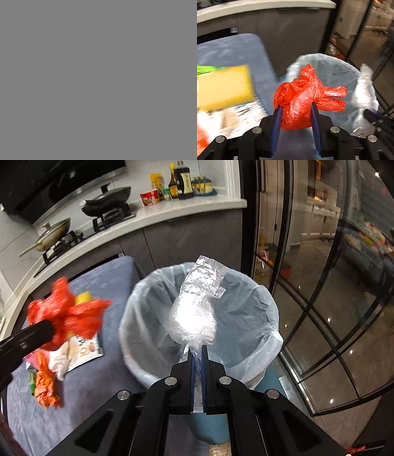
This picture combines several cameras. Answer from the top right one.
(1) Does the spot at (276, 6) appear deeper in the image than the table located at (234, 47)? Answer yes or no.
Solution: Yes
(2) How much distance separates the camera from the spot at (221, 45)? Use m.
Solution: Close to 0.376 metres.
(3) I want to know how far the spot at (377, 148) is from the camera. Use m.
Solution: Estimated at 0.055 metres.
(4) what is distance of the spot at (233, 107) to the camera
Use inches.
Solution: About 8.8 inches.
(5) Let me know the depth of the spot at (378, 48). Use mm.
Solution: Roughly 621 millimetres.
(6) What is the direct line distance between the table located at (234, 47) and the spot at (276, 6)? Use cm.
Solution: Approximately 37.3 centimetres.
